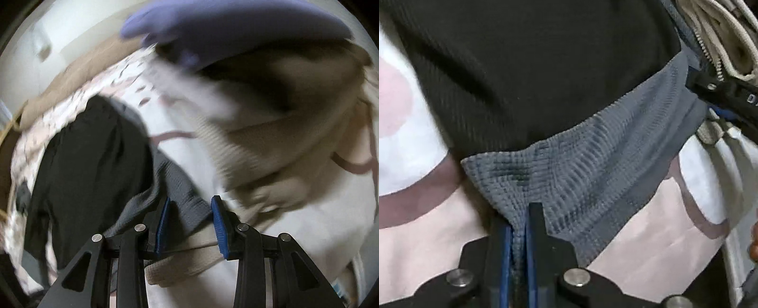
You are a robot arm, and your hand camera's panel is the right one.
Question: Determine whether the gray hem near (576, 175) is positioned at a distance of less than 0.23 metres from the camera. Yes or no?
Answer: Yes.

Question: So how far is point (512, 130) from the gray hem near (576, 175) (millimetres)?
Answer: 35 millimetres.

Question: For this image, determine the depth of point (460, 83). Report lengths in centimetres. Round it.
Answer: 13 centimetres.

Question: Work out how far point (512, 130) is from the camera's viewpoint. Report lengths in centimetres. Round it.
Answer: 13 centimetres.

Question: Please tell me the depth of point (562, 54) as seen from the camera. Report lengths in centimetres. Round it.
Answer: 17 centimetres.

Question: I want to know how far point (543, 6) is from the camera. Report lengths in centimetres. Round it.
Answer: 17 centimetres.

